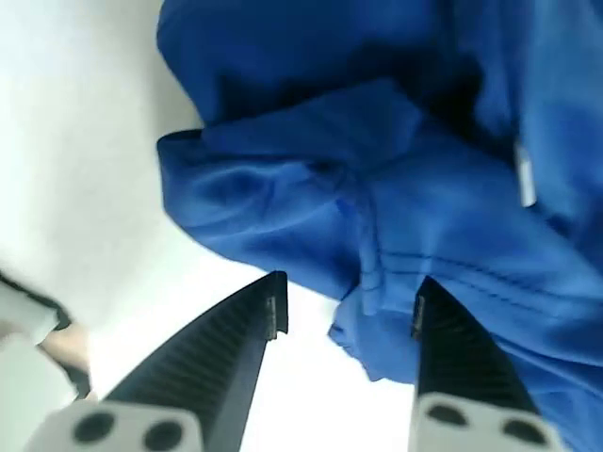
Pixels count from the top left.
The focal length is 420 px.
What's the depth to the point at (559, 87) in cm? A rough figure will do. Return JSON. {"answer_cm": 11}
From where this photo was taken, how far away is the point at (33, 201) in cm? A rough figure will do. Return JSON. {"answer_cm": 19}
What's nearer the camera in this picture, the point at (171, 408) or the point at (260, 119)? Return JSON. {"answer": "point at (171, 408)"}
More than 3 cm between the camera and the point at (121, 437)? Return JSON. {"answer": true}
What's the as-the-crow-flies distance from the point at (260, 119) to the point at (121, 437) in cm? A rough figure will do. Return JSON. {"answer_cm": 9}
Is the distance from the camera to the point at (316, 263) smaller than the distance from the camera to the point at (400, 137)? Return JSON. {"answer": false}
